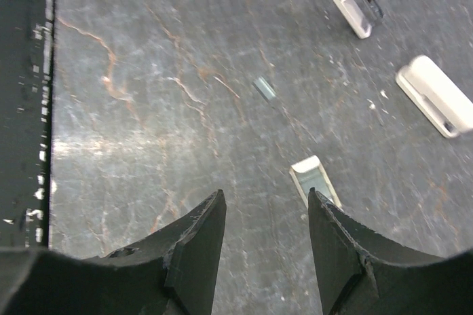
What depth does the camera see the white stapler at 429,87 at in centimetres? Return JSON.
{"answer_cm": 33.3}
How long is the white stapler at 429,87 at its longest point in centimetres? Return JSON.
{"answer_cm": 10.2}
